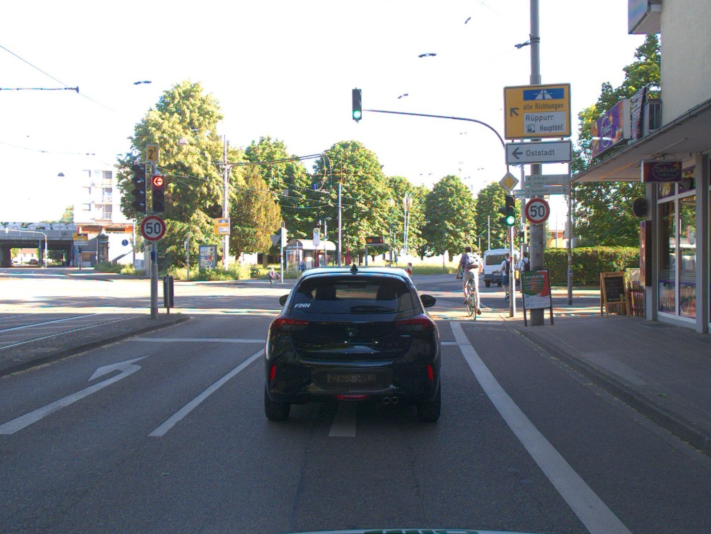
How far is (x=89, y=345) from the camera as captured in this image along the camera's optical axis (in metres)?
11.9

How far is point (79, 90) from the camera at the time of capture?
58.3 feet

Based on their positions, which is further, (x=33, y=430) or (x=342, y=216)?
(x=342, y=216)

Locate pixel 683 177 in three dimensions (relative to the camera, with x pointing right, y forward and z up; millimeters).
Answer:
(6625, 14248, 1727)

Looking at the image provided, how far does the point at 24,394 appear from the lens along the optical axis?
814 cm

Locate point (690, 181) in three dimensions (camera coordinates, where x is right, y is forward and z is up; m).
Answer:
(6.49, 13.66, 1.58)

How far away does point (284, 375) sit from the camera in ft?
21.4

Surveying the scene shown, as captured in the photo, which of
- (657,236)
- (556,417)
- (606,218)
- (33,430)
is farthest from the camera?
(606,218)

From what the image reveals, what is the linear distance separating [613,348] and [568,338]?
170cm

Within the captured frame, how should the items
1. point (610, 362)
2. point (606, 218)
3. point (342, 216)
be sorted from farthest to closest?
point (342, 216) → point (606, 218) → point (610, 362)

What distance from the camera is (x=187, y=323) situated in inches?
686

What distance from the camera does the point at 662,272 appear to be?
51.8 feet

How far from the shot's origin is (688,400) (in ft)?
23.5

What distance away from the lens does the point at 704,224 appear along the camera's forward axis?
1288 cm

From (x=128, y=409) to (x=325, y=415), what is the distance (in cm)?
227

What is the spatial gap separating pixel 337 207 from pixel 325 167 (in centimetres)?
408

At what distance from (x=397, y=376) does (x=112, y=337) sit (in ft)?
26.9

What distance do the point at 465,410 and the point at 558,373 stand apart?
9.65 ft

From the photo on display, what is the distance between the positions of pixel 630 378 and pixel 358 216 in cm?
6737

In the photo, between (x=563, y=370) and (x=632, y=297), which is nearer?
(x=563, y=370)

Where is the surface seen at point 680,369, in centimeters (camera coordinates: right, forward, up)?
(409, 889, -123)

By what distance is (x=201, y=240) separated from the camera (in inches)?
2393

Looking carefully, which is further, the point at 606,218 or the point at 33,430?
the point at 606,218
